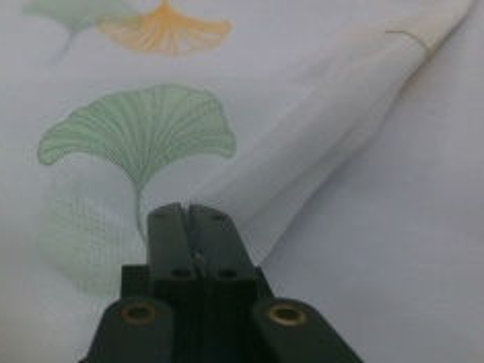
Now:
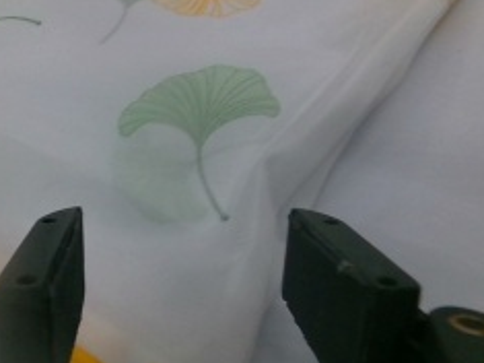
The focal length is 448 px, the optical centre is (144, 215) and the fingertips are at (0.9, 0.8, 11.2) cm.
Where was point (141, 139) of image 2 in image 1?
[66, 173]
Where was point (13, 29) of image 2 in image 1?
out of view
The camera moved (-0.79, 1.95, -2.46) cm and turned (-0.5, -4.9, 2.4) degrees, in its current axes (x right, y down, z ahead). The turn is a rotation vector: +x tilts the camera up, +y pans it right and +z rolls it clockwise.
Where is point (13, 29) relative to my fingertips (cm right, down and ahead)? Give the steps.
Same point in image 1: out of view, so can't triangulate
Depth ≈ 22.1 cm
Right of the camera = (x - centre x) · depth / focal length = (13 - 144) · 22.1 / 448 = -6.5 cm
Down from the camera = (y - centre y) · depth / focal length = (29 - 215) · 22.1 / 448 = -9.2 cm
Offset = (right, down, depth) - fingertips = (-6.5, -9.2, 22.1) - (0.9, 0.8, 11.2) = (-7.4, -10.0, 10.9) cm
Between the fingers? no
